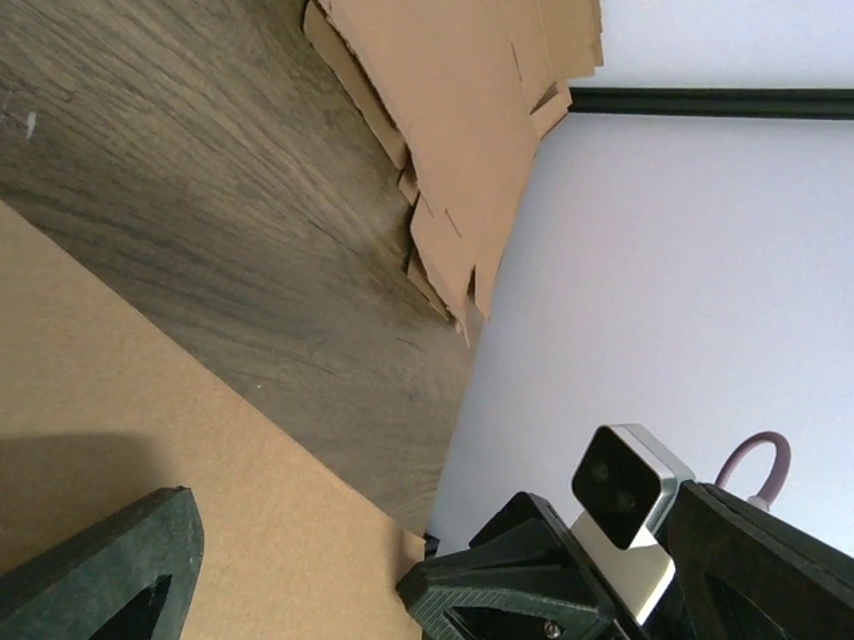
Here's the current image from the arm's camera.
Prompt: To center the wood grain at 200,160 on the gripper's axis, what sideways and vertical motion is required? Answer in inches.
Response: It's 5.4 inches to the left and 1.2 inches up.

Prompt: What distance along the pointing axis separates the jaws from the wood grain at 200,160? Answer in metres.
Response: That'd be 0.244 metres.

